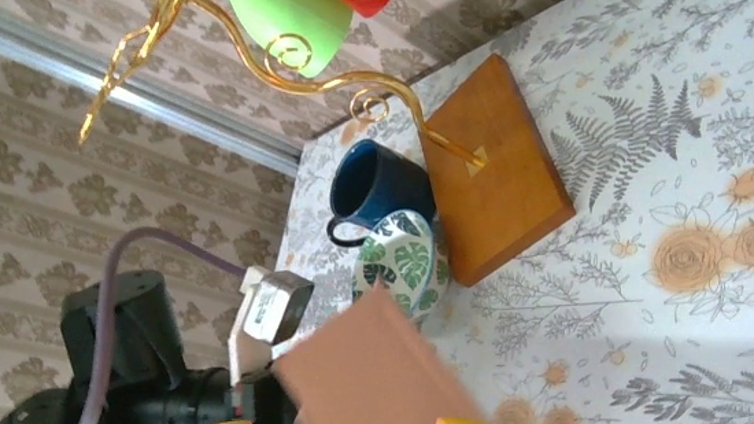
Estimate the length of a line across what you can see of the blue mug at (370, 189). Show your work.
Physical size ≈ 10.7 cm
Endpoints: (331, 202), (425, 172)
Size in the image = sqrt((425 - 331)^2 + (202 - 172)^2) = 99 px
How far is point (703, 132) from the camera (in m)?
0.35
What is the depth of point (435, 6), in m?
0.57
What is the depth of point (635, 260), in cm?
36.9
